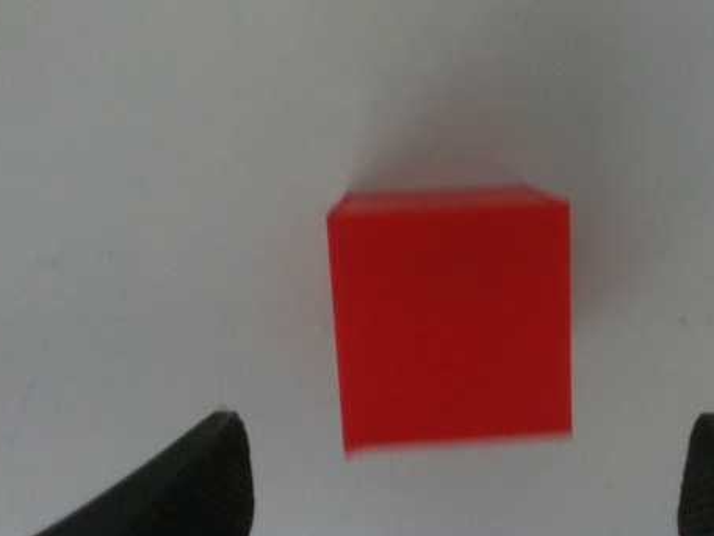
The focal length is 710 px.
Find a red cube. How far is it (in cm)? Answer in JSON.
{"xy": [450, 257], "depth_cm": 14.2}
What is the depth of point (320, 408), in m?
0.201
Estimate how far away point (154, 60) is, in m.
0.178
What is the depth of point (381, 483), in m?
0.207
